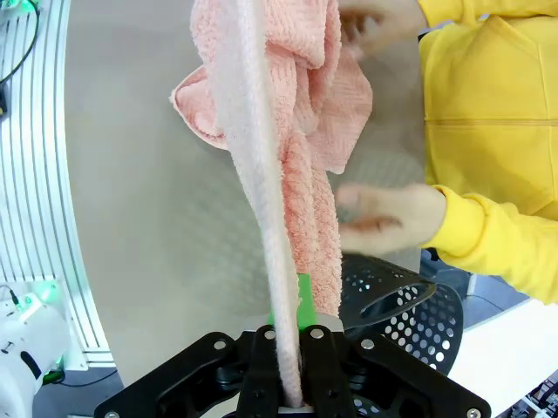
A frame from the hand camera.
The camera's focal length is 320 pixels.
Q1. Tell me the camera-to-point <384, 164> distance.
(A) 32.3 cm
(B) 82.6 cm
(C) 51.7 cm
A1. (C)

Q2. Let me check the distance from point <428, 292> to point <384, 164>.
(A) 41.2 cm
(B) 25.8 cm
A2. (B)

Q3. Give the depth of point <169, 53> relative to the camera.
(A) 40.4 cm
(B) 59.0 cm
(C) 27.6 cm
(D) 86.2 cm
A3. (A)

